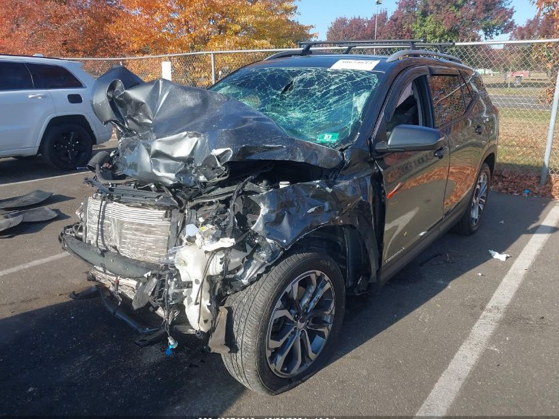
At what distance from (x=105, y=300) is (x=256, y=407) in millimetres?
1256

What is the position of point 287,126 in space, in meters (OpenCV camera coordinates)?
(0.06, -0.62, 3.40)

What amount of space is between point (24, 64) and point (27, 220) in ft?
12.4

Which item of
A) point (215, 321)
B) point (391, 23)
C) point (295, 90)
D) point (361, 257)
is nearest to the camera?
point (215, 321)

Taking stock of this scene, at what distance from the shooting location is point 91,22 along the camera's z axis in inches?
738

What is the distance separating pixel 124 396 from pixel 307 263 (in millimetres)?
1357

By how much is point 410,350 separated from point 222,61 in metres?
8.81

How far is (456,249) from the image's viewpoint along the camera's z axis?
503cm

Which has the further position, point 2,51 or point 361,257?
point 2,51

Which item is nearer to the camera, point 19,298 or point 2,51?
point 19,298

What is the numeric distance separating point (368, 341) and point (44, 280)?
9.61ft

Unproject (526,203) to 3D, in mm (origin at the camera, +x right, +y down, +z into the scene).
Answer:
(3720, -87, 6845)

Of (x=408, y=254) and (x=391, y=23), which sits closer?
(x=408, y=254)

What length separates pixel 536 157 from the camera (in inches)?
353

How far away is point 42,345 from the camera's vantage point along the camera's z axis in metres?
3.18

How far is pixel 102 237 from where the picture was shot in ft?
9.83

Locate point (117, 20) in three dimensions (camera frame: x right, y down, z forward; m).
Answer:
(-6.32, -7.37, 17.62)

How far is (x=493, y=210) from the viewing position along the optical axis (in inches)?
255

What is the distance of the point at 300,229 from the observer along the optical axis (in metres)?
2.48

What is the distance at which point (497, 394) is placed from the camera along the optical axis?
2781 millimetres

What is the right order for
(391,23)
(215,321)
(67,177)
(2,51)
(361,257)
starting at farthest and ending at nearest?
1. (391,23)
2. (2,51)
3. (67,177)
4. (361,257)
5. (215,321)

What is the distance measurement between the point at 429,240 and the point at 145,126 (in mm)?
2624

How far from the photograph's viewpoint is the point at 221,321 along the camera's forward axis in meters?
2.41
